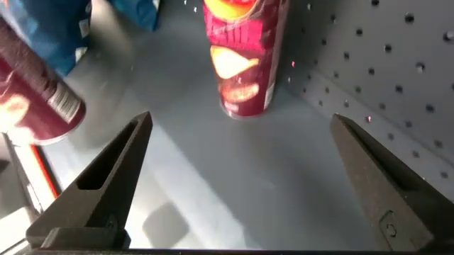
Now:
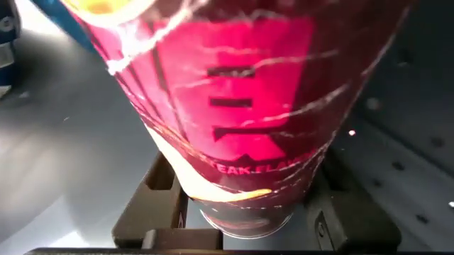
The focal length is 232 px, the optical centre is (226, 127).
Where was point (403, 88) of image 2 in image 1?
[305, 41]
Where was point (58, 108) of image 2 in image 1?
[124, 63]
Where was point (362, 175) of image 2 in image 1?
[300, 87]
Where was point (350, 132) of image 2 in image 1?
[292, 63]
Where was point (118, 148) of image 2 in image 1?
[170, 84]
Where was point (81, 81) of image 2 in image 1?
[135, 46]
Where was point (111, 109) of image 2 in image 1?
[160, 63]
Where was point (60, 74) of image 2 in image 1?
[118, 42]
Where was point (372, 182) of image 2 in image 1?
[304, 90]
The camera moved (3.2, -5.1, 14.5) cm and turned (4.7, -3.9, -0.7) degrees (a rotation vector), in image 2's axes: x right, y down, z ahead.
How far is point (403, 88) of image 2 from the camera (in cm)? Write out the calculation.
Match in image 1: (305, 41)
Lens distortion: small
Corrected for the turn = (305, 41) rotated by (-4.7, 3.9, 0.7) degrees = (322, 61)
Disparity in x = 322 - 403 = -81 px
Pixels from centre = 322 - 226 = 96 px
Depth = (focal length · move right - pixels from centre · move ahead) / disparity = (232 · 3.2 - 96 · 14.5) / (-81) = (742.4 - 1392) / (-81) = -649.6 / (-81) = 8.0 cm
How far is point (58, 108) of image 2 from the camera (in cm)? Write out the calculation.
Match in image 1: (124, 63)
Lens distortion: small
Corrected for the turn = (124, 63) rotated by (-4.7, 3.9, 0.7) degrees = (145, 83)
Disparity in x = 145 - 58 = 87 px
Pixels from centre = 145 - 226 = -81 px
Depth = (focal length · move right - pixels from centre · move ahead) / disparity = (232 · 3.2 - (-81) · 14.5) / 87 = (742.4 - (-1174.5)) / 87 = 1916.9 / 87 = 22.0 cm
